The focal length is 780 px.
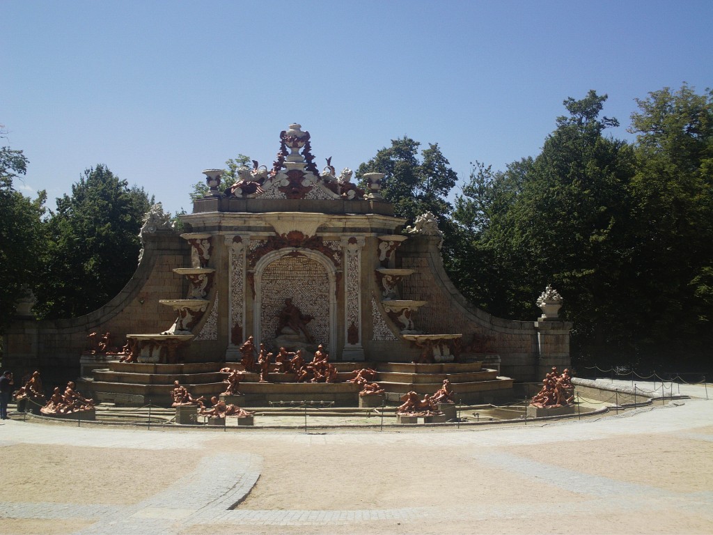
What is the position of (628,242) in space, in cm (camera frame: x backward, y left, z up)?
(-3650, -1266, 115)

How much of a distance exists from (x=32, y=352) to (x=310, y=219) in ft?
38.4

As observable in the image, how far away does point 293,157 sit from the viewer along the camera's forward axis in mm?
29781

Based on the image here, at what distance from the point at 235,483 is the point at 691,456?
898 cm

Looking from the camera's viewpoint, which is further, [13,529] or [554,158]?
[554,158]

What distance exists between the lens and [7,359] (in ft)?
95.6

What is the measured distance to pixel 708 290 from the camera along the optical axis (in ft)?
111

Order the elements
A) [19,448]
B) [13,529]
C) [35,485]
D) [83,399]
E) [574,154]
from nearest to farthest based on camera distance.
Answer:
[13,529]
[35,485]
[19,448]
[83,399]
[574,154]

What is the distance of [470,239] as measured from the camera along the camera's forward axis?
42688 mm

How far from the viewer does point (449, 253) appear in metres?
42.2

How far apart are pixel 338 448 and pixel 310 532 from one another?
6514 millimetres

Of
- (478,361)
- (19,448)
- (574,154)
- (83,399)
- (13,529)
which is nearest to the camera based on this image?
(13,529)

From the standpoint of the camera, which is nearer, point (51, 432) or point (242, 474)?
point (242, 474)

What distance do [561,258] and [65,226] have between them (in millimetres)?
24357

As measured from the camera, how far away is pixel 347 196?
97.1ft

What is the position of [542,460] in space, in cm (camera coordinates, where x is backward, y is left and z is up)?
(-1536, -365, -377)

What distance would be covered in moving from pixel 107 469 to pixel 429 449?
662cm

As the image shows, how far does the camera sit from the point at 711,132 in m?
41.7

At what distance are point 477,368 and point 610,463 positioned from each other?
12.7 metres

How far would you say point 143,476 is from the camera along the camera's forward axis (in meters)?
13.9

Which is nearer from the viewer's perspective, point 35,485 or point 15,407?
point 35,485

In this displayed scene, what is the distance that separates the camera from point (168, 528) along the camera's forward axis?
35.1 feet

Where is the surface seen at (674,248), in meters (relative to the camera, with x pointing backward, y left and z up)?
(-35.97, -14.59, 0.88)
